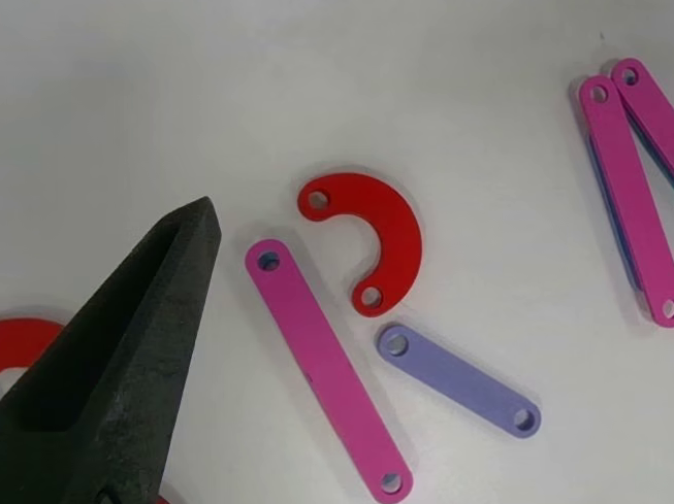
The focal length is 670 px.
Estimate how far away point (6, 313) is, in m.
0.276
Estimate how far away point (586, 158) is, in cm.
33.7
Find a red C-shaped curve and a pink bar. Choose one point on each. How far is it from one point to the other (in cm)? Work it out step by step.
Red C-shaped curve: at (347, 193), depth ~ 30.5 cm
Pink bar: at (268, 263), depth ~ 29.5 cm
Difference in the image plane ~ 4.6 cm
Depth difference = 30.5 - 29.5 = 1.0 cm
Distance = sqrt(difference in the image plane**2 + depth difference**2) = sqrt(4.6**2 + 1.0**2) = 4.7 cm
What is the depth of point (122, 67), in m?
0.292
